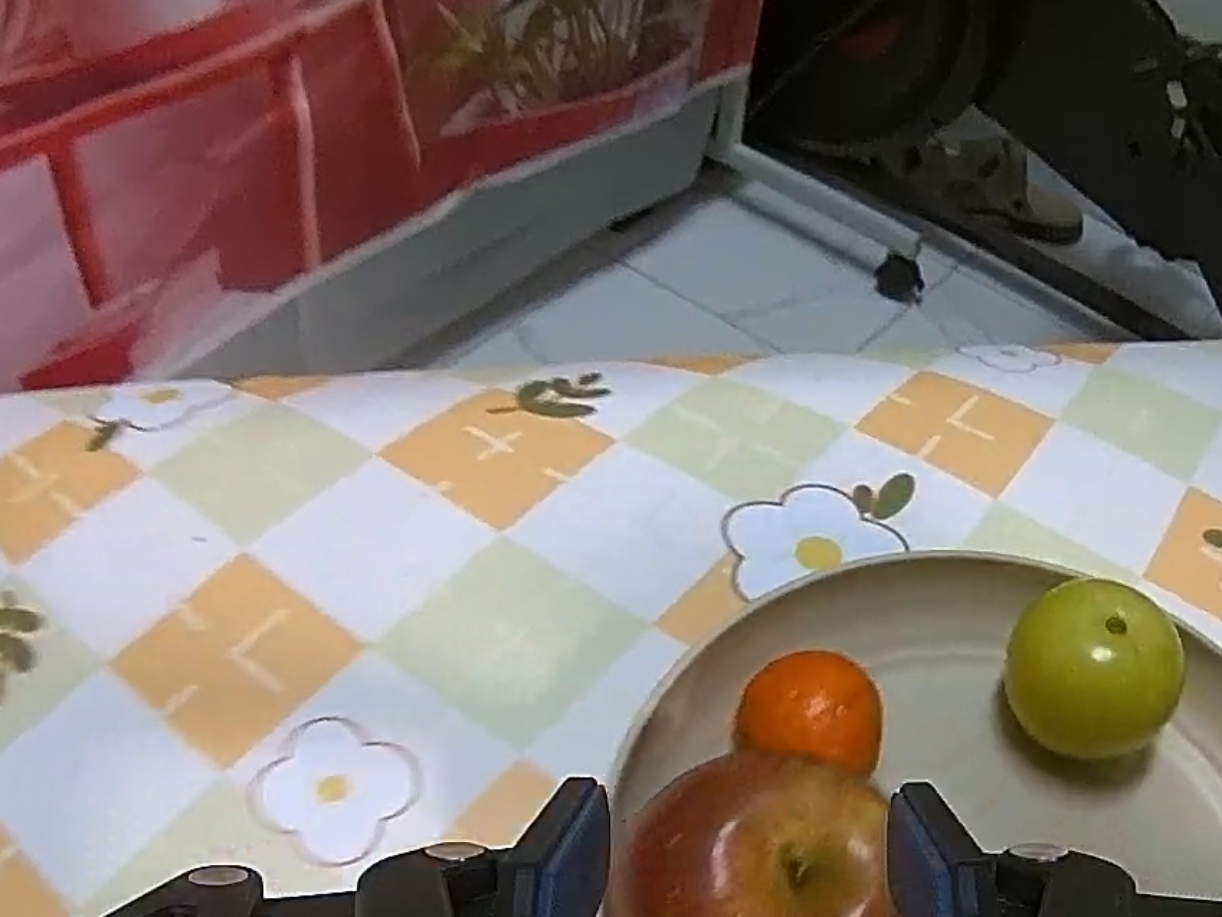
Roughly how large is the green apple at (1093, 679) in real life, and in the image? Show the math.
Real size ≈ 4.6 cm
Edge pixels: (1087, 759), (1101, 581)
Apparent size = √((1101 − 1087)² + (759 − 581)²) = 179 px
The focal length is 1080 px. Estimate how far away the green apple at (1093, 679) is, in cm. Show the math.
Depth = focal length × real size / apparent size = 1080 × 4.6 / 179 = 27.8 cm
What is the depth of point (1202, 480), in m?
0.371
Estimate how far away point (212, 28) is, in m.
0.611
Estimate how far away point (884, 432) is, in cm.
36.8
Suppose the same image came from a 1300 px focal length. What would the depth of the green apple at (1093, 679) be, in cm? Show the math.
Depth = focal length × real size / apparent size = 1300 × 4.6 / 179 = 33.4 cm
